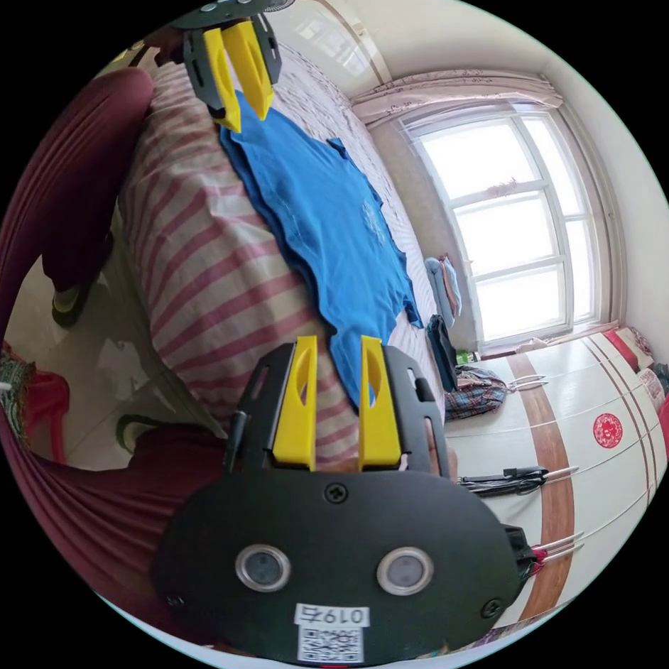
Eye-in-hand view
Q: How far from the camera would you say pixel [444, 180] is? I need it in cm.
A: 228.6 centimeters.
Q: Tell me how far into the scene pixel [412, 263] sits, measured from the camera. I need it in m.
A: 1.452 meters.
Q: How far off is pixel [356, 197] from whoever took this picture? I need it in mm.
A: 609 millimeters.
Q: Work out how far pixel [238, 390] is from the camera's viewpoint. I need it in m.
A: 0.298 meters.
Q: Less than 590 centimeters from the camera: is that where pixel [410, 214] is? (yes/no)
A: Yes.
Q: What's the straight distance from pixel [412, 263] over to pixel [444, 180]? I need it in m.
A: 2.298 meters.
